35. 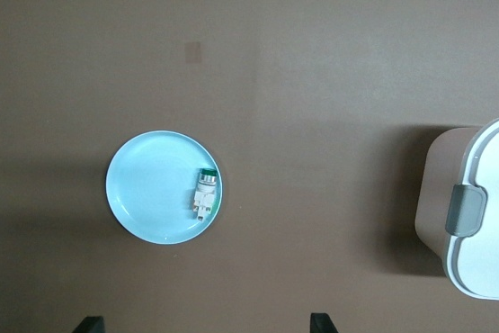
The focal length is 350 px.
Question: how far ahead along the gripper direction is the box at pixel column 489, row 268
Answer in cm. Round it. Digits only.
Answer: 27

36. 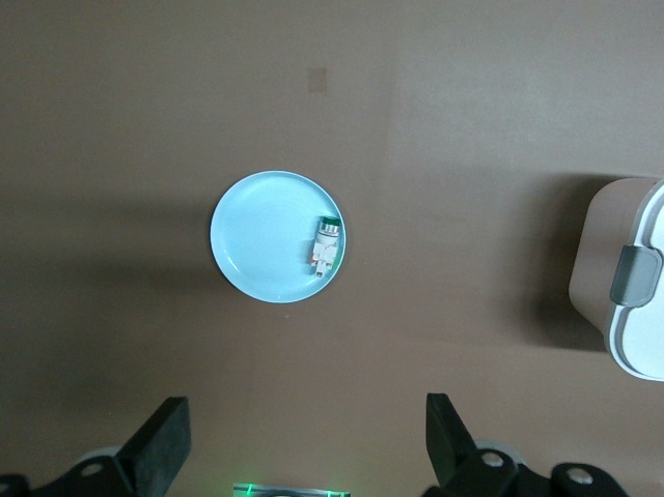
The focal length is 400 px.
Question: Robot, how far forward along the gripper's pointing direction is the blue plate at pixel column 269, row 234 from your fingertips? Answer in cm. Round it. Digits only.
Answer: 40

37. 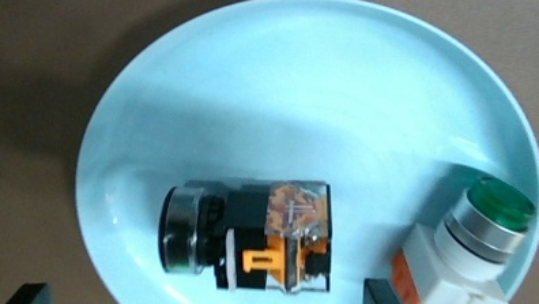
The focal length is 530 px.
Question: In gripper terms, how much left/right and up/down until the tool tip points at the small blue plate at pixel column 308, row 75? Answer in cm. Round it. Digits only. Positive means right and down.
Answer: (4, -6)

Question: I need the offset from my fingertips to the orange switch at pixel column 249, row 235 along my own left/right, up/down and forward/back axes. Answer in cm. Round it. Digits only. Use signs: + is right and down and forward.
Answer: (1, -1, 3)

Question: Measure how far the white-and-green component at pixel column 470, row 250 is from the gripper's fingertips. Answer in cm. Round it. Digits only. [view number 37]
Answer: 10

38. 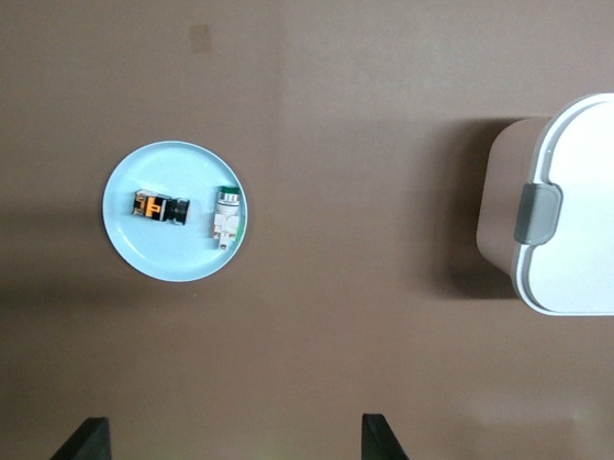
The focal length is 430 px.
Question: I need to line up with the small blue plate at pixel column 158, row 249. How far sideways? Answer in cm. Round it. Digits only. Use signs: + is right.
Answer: -14

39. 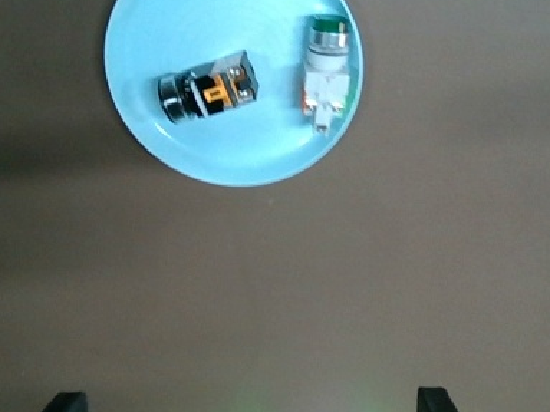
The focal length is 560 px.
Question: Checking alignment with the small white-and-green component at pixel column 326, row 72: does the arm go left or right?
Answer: right

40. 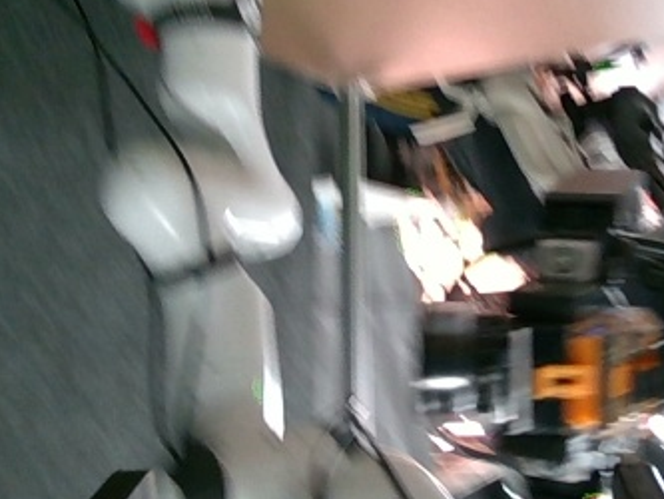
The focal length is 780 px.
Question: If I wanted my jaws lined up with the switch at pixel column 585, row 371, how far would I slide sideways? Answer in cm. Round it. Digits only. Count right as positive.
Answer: 7

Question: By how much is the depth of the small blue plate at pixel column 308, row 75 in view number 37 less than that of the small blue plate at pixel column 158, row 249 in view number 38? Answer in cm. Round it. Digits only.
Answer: 37

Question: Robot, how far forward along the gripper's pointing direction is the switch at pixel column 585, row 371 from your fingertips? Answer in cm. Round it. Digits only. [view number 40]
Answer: 13

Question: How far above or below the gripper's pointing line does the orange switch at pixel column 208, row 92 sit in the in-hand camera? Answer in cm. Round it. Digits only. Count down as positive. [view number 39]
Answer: -11

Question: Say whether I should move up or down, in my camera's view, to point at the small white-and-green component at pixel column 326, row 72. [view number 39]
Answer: up

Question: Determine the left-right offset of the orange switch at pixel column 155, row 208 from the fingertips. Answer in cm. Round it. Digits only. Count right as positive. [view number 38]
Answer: -13

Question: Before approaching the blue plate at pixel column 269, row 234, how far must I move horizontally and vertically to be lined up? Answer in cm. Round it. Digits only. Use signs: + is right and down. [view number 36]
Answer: (-8, -5)

